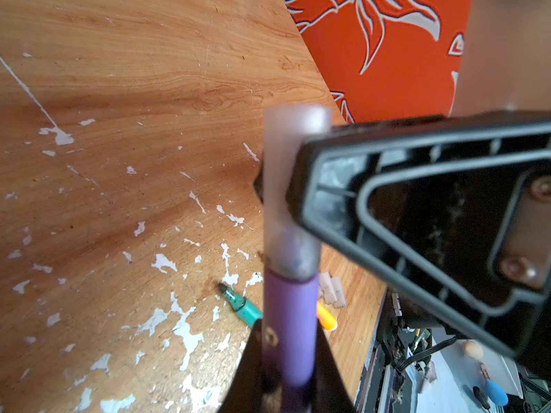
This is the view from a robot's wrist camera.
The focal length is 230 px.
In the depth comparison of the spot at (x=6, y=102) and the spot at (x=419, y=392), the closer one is the spot at (x=6, y=102).
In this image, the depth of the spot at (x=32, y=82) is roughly 16.1 cm.
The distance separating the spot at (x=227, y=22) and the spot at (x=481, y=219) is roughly 41.4 cm.
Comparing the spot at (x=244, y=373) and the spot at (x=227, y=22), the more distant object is the spot at (x=227, y=22).
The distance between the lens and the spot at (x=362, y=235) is 5.2 cm.
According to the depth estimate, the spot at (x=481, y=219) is 6.6 cm from the camera.
